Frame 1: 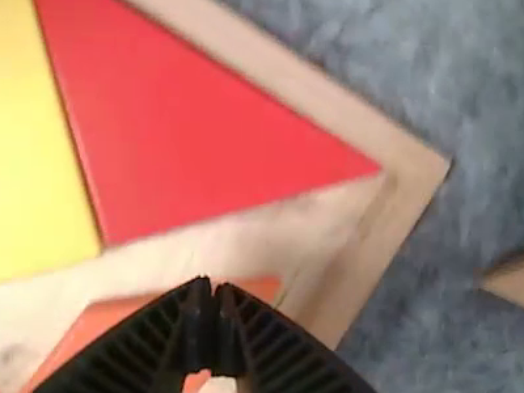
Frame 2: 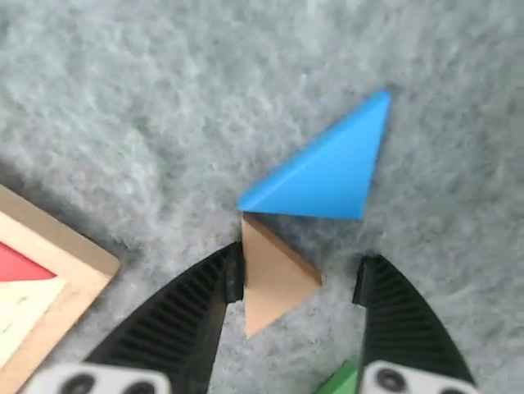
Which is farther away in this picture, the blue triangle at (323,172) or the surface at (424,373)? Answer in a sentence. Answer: That would be the blue triangle at (323,172).
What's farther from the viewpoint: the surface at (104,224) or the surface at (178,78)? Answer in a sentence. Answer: I think the surface at (104,224).
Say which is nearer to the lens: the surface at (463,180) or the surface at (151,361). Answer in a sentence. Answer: The surface at (151,361) is closer.
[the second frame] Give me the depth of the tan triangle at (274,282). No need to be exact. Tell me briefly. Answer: 0.11 metres or so.
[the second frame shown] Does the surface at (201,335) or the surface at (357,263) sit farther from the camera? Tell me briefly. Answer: Probably the surface at (357,263).
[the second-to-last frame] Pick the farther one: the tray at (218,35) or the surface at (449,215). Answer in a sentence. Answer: I'd go with the surface at (449,215).
